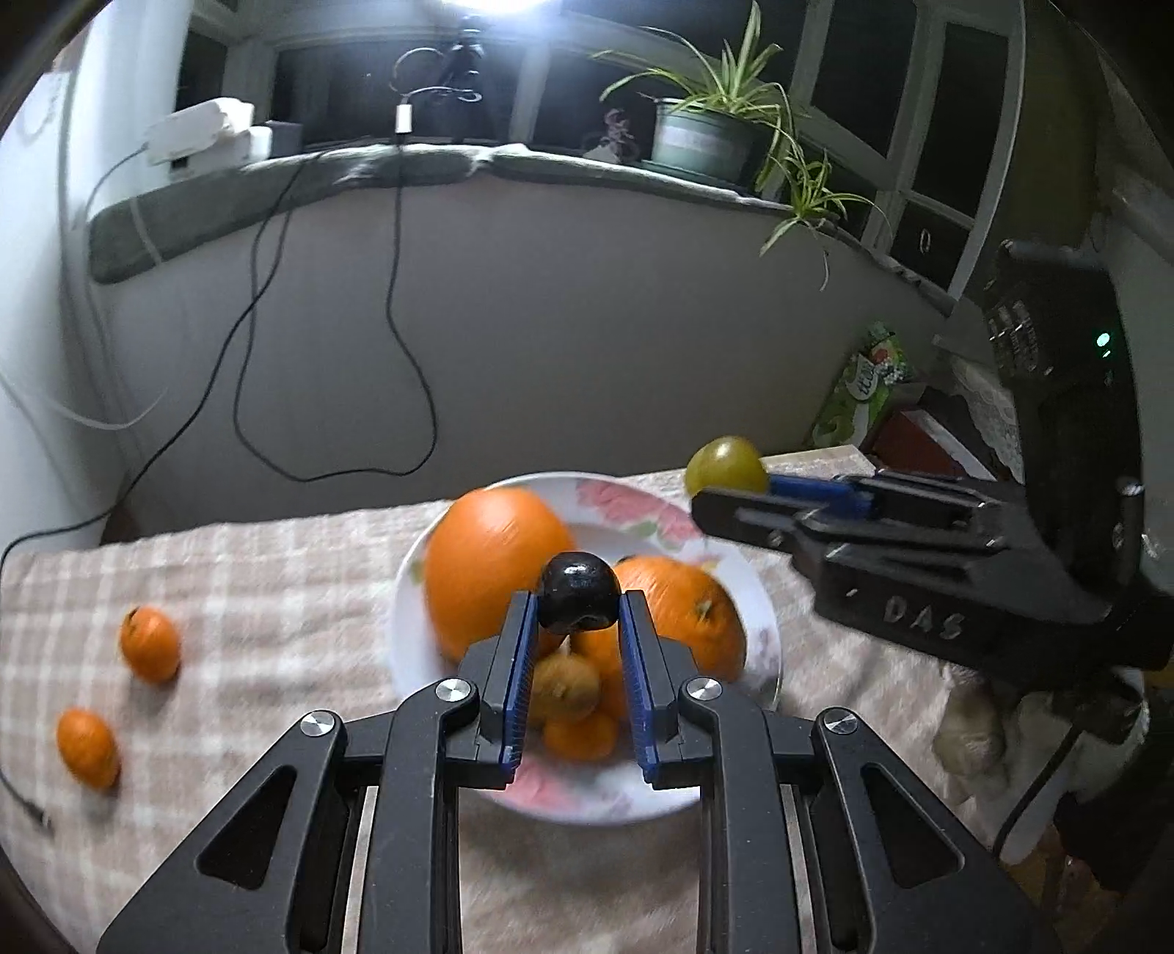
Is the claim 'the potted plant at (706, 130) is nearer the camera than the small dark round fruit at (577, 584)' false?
Yes.

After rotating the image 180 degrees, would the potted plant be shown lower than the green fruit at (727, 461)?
Yes.

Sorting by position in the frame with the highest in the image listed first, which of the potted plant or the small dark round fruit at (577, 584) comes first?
The potted plant.

